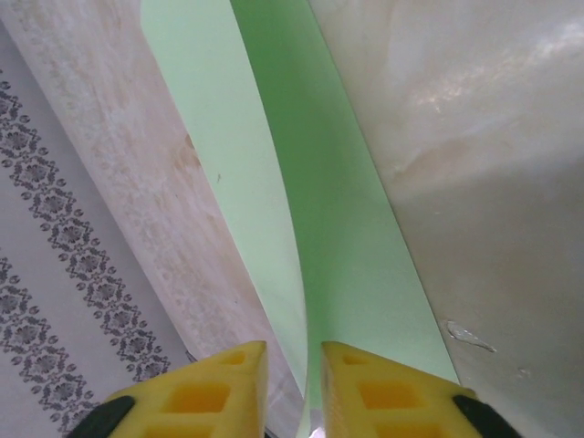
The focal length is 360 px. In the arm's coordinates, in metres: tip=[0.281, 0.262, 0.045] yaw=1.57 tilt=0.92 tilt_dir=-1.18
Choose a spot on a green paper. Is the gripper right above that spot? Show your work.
Green paper: pixel (283, 116)
Where the gripper would land: (369, 298)
Gap right in the picture ≈ -0.042 m
Gap up in the picture ≈ 0.041 m
Picture right, in the arm's axes = (cos(yaw), sin(yaw)) = (cos(1.57), sin(1.57)) = (0.001, 1.000)
Picture up, in the arm's axes = (-sin(yaw), cos(yaw)) = (-1.000, 0.001)
Move = gap right × picture right + gap up × picture up = -0.042 × (0.001, 1.000) + 0.041 × (-1.000, 0.001) = (-0.041, -0.042) m
Target = tip + move = (0.281, 0.262) + (-0.041, -0.042) = (0.240, 0.220) m
Distance to move = √((-0.041)² + (-0.042)²) = 0.059 m
Lined up (within 0.02 m)? 0.059 ≥ 0.02, so no
